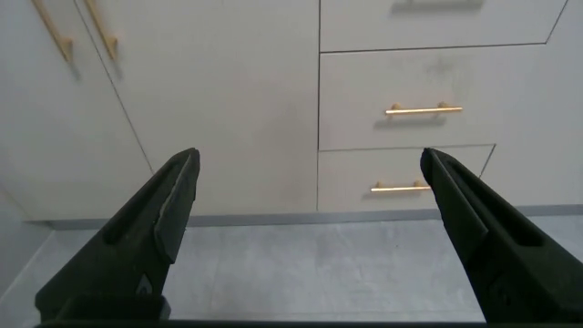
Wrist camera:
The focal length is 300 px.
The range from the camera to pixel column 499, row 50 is five hundred thirty-two millimetres.
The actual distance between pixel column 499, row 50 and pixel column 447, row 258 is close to five hundred thirty-six millimetres.
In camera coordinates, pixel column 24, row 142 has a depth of six hundred sixty-five millimetres.
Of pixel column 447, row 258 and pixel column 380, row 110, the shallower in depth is pixel column 380, row 110.
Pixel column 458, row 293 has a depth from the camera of seven hundred thirty-seven millimetres.
